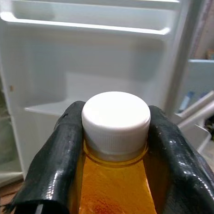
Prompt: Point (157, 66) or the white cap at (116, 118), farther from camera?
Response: Point (157, 66).

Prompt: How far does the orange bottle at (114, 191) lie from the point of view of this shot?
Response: Roughly 8.3 cm.

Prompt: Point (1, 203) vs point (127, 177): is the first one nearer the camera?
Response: No.

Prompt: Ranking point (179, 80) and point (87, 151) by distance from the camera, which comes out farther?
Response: Point (179, 80).

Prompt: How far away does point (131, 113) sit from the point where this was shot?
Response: Roughly 7.3 cm.

